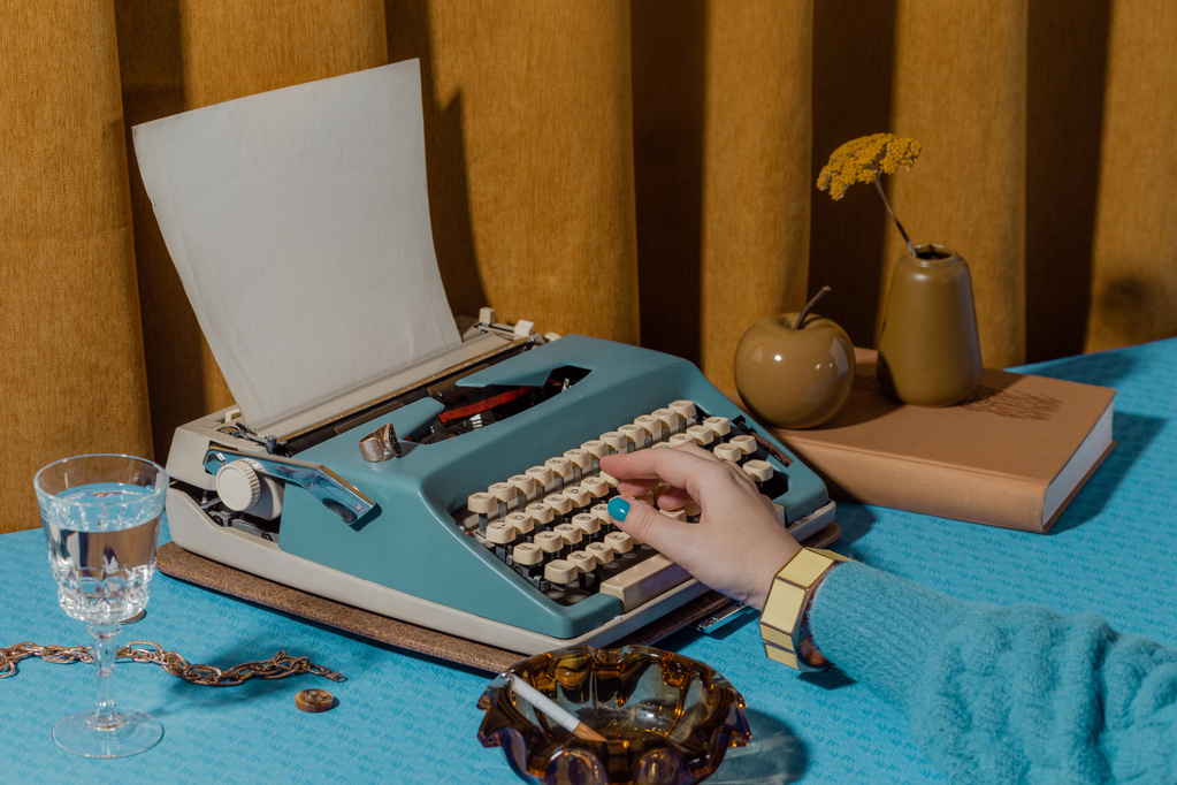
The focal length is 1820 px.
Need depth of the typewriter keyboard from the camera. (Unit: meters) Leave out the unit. 1.12
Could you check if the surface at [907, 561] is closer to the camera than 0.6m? no
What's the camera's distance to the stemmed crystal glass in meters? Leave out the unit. 0.99
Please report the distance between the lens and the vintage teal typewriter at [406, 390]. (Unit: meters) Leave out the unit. 1.23
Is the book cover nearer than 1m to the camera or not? no
